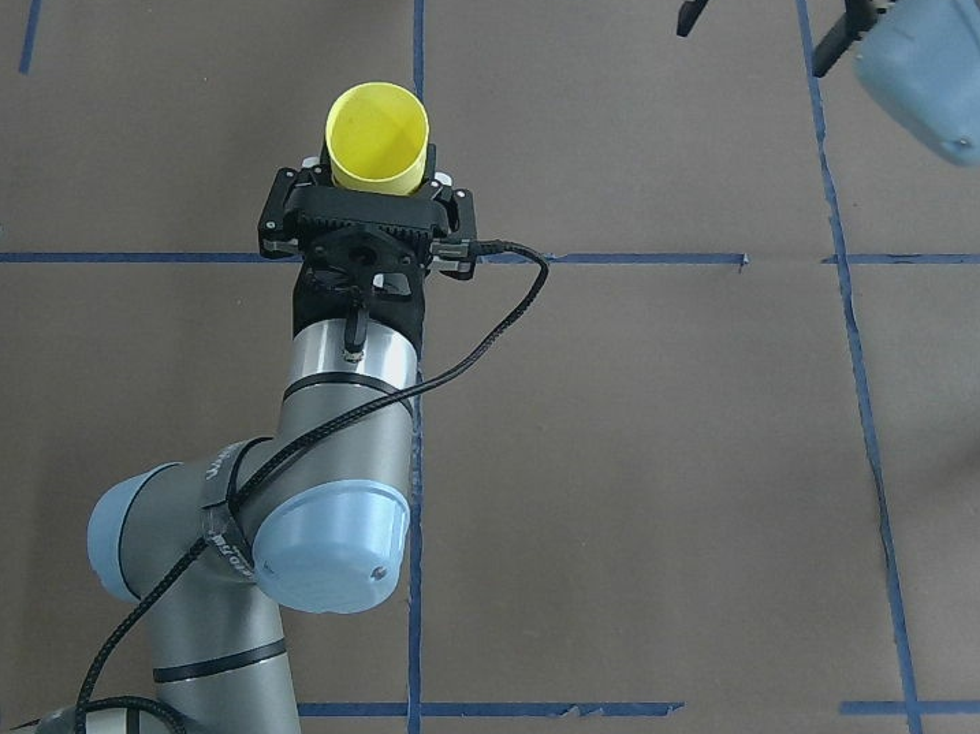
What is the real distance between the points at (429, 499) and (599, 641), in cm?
18.1
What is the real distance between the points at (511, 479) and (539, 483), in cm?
2.4
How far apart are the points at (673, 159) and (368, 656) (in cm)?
55.1
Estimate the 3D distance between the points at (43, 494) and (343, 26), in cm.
54.8
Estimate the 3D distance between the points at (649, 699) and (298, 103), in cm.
64.6
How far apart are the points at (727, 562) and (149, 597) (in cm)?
48.4
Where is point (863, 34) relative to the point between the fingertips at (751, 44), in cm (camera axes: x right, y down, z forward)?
5.4, 0.7, -3.7
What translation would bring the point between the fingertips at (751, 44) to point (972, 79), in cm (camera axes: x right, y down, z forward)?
1.1, 9.3, -23.0
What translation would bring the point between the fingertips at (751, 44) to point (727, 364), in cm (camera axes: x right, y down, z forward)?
6.3, 20.0, 26.0
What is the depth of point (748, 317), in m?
0.884
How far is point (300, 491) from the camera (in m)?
0.479
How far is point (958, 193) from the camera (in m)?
0.929
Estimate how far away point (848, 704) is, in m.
0.761
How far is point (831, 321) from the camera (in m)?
0.878
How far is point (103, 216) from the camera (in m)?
0.911
